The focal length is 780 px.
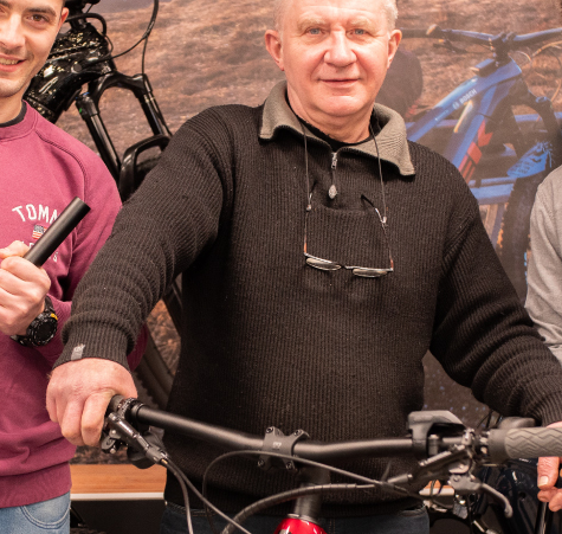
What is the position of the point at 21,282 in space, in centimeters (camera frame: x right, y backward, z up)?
(-42, -129, -3)

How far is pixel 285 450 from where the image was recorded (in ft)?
3.08

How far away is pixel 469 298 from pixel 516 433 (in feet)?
2.30

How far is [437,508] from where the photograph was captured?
2157mm

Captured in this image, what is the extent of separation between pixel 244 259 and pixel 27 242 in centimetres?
42

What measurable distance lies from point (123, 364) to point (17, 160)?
71 centimetres

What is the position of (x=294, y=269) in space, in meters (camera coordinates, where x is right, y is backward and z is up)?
(0.02, -1.49, 0.00)

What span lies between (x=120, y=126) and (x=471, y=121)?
1203 mm

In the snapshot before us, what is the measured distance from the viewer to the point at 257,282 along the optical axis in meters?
1.48

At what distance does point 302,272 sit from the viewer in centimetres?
149

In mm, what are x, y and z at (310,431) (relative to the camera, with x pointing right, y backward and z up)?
(55, -1442, -305)

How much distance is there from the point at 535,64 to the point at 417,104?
0.43m

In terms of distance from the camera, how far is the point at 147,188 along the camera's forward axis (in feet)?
4.55

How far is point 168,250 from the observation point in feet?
4.29

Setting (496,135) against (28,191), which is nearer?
(28,191)

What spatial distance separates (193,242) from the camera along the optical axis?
1392 mm

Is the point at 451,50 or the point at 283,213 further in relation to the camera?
the point at 451,50

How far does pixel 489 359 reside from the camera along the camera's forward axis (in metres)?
1.55

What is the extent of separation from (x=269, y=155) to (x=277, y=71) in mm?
1235

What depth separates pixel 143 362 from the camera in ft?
8.52

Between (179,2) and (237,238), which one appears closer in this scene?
(237,238)
